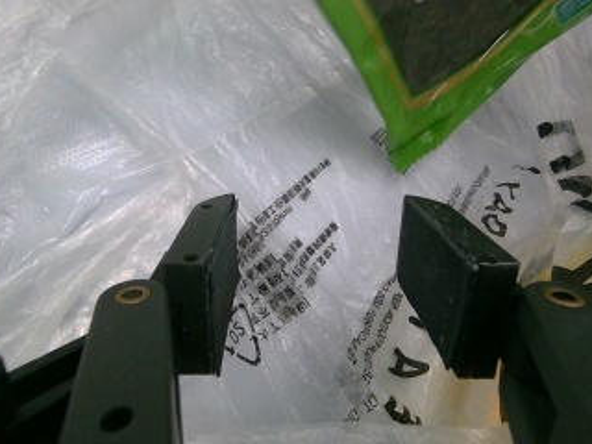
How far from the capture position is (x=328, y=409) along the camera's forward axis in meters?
0.118

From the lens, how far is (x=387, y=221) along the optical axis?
16.2 cm

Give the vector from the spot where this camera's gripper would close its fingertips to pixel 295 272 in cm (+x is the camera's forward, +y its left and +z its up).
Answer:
(2.1, 0.6, -1.5)

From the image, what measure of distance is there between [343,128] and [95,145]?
0.097m

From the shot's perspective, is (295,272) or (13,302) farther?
(295,272)

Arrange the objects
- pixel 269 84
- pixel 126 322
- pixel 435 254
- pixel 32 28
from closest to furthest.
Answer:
pixel 126 322 < pixel 435 254 < pixel 32 28 < pixel 269 84

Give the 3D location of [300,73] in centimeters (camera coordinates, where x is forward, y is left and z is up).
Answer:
(17.1, -0.2, 6.3)

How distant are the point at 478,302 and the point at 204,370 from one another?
0.161 feet

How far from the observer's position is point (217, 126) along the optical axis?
0.142 metres

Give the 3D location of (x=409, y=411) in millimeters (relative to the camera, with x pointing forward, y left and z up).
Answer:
(129, -36, -61)

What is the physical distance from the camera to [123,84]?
0.129 meters

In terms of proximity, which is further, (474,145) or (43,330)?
(474,145)

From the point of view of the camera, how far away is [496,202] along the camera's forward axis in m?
0.187

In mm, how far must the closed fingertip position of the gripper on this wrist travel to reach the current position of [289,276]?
26

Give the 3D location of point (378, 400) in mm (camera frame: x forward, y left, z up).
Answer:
(125, -25, -55)

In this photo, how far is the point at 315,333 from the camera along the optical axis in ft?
0.416

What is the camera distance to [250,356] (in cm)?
11.5

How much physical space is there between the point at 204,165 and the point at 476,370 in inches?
3.88

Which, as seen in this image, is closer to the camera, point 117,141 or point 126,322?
point 126,322

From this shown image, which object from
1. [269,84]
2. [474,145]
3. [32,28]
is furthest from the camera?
[474,145]

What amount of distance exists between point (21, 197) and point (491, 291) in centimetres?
11.4

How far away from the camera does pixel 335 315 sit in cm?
13.3

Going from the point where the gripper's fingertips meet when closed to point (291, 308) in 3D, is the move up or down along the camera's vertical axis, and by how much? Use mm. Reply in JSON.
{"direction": "down", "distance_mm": 25}

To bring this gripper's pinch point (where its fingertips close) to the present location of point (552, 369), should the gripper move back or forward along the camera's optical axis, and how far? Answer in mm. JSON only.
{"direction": "back", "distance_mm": 58}

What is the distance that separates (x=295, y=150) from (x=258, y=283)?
56 millimetres

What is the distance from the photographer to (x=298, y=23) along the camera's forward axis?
0.179 meters

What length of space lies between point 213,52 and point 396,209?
96 mm
